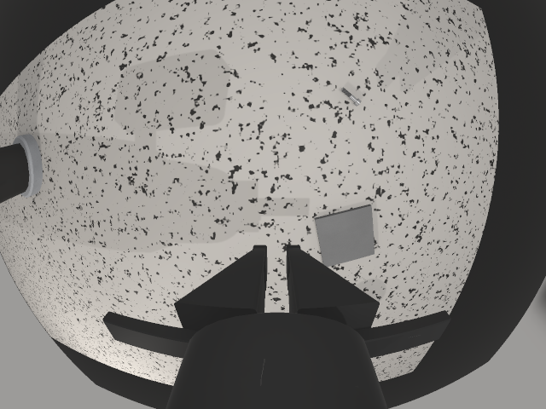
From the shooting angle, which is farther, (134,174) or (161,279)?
(161,279)

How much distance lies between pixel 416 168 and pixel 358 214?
73mm

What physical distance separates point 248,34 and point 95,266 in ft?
1.049

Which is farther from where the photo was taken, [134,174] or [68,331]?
[68,331]

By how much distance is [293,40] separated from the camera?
140mm

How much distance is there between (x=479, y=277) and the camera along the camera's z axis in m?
1.279

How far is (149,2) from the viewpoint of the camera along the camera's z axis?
12.1cm

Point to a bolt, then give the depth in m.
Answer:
(351, 96), 0.150 m

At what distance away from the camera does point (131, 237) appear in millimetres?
201

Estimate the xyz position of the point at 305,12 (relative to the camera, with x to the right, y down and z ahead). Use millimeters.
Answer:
(27, -158, 130)

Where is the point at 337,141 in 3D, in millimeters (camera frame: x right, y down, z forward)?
(52, -51, 168)

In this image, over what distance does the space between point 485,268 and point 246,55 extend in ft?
7.661

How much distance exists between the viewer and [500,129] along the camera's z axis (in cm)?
86.8

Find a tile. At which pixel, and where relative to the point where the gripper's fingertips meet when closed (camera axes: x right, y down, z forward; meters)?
(345,235), offset (0.064, -0.001, 0.071)

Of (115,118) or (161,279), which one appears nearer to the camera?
(115,118)

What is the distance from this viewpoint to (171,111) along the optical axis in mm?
160

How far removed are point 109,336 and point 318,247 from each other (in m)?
0.417

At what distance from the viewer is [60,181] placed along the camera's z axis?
0.181m

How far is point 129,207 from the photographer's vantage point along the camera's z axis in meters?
0.190
